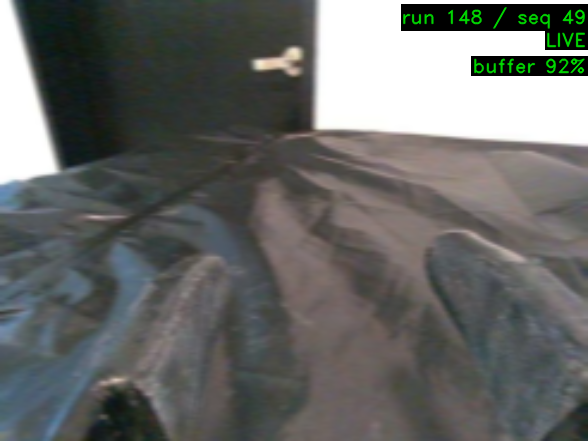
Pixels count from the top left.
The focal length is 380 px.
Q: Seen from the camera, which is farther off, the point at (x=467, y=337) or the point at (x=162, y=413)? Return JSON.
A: {"value": "point at (x=467, y=337)"}
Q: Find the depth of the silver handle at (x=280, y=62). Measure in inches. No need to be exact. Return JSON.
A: {"value_in": 33}
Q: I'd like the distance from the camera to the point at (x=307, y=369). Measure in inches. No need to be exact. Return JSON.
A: {"value_in": 6}
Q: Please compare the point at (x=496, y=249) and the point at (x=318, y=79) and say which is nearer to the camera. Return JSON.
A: {"value": "point at (x=496, y=249)"}
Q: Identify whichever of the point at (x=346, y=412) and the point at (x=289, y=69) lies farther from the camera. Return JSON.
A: {"value": "point at (x=289, y=69)"}
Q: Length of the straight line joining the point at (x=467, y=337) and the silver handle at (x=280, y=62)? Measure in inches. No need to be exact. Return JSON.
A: {"value_in": 33}
